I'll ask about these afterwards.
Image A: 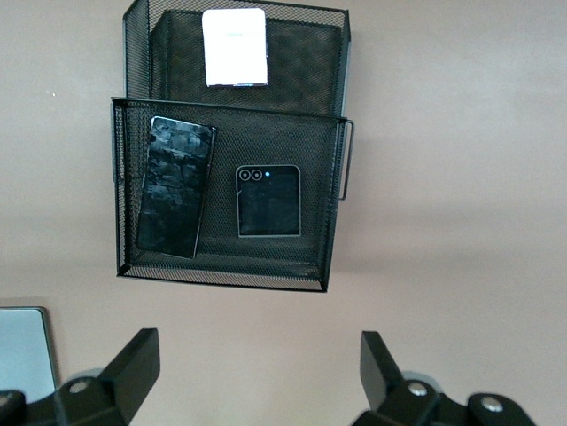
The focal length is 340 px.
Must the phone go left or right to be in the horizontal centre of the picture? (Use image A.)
right
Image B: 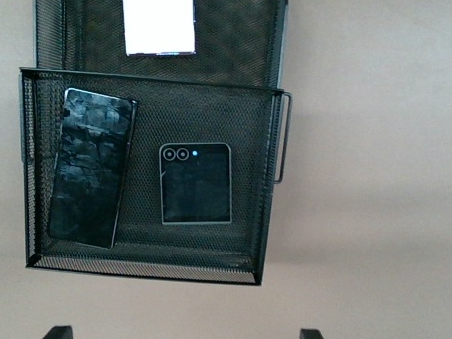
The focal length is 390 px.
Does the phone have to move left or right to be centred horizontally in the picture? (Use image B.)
right
